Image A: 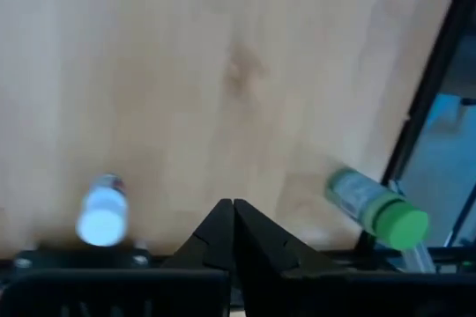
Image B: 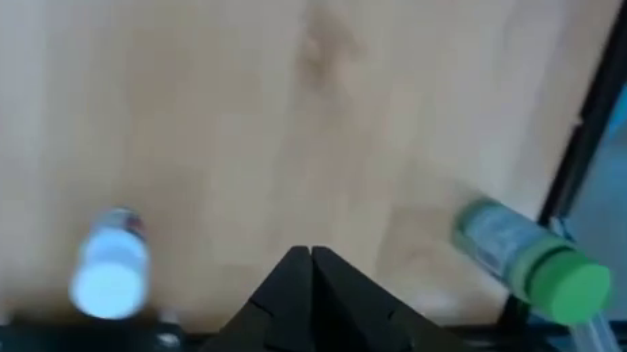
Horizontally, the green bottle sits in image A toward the right.
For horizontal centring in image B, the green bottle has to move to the left.
